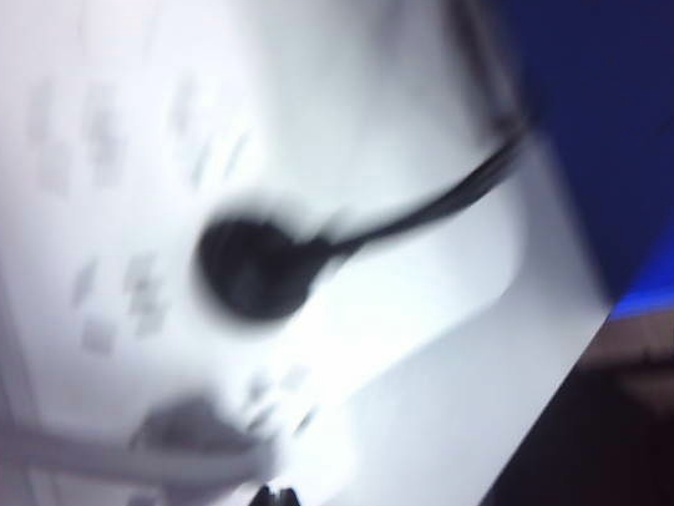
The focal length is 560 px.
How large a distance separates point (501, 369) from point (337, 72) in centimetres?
23.8

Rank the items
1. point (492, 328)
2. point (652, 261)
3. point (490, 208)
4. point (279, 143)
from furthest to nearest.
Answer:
point (652, 261), point (492, 328), point (490, 208), point (279, 143)

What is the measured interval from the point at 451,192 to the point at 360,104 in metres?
0.124

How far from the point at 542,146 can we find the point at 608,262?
0.383 feet

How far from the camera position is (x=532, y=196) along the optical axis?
0.465 metres

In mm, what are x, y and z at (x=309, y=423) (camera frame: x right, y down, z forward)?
(-9, 58, 192)

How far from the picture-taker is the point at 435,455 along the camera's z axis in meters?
0.328

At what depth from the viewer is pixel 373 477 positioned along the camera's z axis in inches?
11.60

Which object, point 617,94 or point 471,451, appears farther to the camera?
point 617,94

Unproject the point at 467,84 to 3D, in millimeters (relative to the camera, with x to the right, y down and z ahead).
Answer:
(73, -94, 320)

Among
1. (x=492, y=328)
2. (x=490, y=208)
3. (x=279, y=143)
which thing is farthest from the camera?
(x=492, y=328)

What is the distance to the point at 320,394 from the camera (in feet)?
0.656

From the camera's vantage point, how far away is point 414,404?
327 millimetres

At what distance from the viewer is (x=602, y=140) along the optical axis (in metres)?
0.467

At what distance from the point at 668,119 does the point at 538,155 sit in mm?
96

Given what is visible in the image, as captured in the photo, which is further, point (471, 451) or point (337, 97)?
point (471, 451)

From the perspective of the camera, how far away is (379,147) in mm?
260

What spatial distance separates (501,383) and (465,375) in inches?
1.45

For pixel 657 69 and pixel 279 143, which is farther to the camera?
pixel 657 69

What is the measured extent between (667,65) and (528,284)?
18.6 centimetres

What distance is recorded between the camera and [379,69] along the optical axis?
0.269 metres

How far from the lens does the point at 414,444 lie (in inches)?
12.58

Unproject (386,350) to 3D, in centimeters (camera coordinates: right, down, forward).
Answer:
(2.1, 4.2, 24.0)
